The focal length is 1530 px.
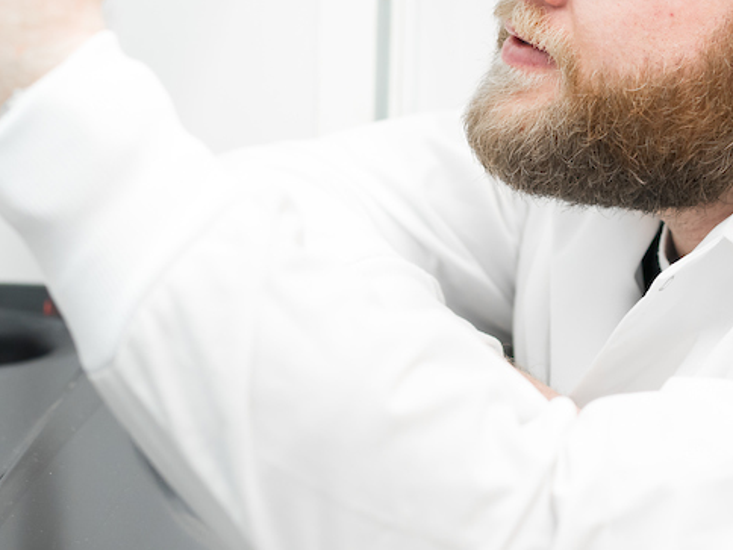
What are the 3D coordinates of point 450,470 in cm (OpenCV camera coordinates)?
(4, 9, 68)

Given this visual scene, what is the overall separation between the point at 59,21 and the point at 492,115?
0.38 m

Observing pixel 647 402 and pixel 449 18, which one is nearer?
pixel 647 402

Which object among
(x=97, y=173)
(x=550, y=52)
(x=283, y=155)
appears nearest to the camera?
(x=97, y=173)

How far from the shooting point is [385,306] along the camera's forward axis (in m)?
0.72

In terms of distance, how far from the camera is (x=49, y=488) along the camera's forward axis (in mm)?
1039

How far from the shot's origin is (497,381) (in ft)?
2.41

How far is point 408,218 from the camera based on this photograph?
1.19 metres

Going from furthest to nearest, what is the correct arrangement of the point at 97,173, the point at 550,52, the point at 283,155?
the point at 283,155
the point at 550,52
the point at 97,173

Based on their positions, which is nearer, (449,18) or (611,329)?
(611,329)

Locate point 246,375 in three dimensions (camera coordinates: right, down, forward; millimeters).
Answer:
(-53, 44, 689)

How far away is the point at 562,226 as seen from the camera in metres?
1.15

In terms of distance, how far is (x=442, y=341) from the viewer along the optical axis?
72 centimetres

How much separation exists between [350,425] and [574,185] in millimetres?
361

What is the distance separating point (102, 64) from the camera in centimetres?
69

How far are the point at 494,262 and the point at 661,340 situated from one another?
10.9 inches

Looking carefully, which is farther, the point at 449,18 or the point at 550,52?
the point at 449,18

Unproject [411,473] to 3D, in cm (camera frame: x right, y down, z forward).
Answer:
(2, 9, 69)

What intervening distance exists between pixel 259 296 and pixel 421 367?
0.08 m

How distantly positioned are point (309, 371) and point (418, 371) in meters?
0.05

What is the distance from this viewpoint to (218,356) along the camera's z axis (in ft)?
2.26

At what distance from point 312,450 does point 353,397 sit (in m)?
0.03

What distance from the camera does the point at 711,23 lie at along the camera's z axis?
0.94 m
